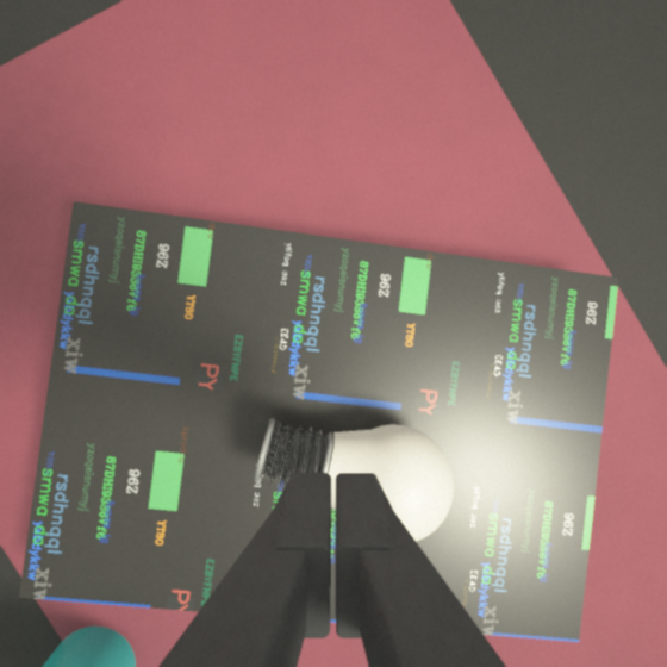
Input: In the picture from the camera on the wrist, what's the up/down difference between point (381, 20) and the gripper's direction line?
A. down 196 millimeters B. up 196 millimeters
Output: B
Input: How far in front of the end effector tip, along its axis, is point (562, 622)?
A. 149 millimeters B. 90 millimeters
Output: B
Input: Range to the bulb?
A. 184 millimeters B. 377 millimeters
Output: A
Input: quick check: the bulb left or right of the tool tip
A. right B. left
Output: A
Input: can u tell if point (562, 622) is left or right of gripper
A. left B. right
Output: B
